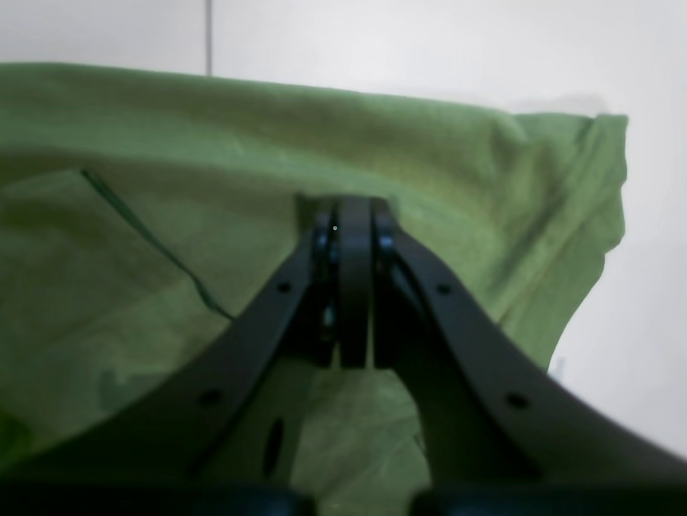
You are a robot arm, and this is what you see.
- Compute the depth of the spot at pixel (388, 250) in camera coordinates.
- 94 millimetres.
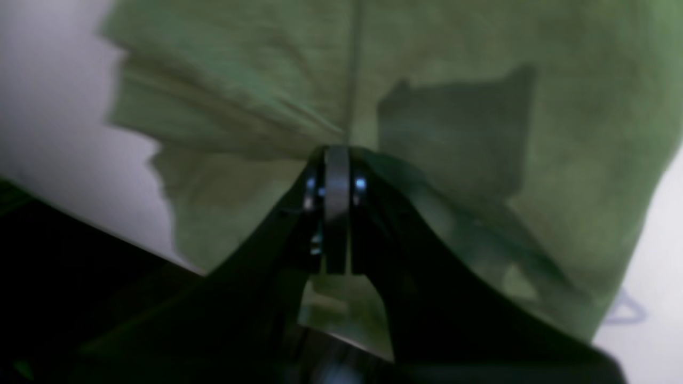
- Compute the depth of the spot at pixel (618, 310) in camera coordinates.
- 123 millimetres.
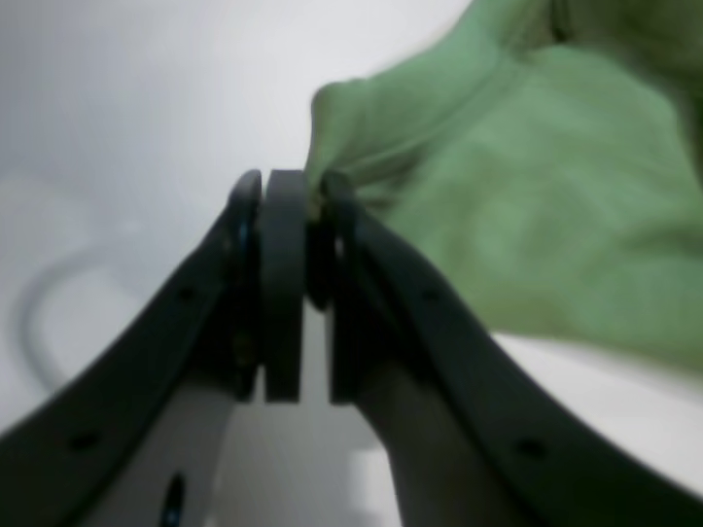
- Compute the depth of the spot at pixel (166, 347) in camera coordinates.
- 70 millimetres.
